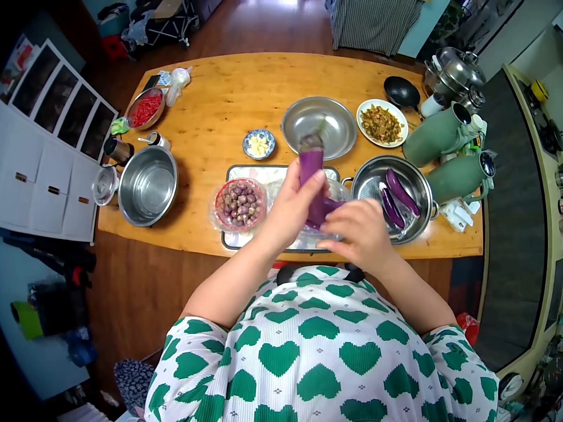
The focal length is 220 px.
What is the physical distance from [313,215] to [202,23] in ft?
10.419

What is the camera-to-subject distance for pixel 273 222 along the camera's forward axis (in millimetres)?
308

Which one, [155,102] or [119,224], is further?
[155,102]

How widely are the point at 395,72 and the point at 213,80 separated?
904mm

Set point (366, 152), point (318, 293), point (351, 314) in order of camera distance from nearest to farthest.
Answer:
point (351, 314), point (318, 293), point (366, 152)

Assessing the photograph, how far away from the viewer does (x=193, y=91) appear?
85.7 cm

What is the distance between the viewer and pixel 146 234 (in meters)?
0.735

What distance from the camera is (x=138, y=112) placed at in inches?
32.05

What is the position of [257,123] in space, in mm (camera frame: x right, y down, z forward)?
(-100, -338, 796)

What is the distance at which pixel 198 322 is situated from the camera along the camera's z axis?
0.986 feet

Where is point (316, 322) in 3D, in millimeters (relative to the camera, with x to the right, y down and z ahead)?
(41, 144, 252)

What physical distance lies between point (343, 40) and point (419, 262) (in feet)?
7.133

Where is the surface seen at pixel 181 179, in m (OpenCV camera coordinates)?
(-0.399, -0.117, 0.790)

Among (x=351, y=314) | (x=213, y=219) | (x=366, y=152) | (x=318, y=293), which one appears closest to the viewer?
(x=351, y=314)

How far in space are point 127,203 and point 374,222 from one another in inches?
33.19

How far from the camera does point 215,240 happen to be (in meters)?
0.739

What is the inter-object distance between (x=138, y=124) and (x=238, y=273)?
91.5 cm

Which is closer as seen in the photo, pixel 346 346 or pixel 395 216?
pixel 346 346

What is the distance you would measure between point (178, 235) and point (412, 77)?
51.02 inches

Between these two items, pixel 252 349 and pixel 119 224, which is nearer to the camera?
pixel 252 349

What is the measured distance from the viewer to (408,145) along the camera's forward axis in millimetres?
708

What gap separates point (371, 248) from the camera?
29.8cm

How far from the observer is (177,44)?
6.012 ft
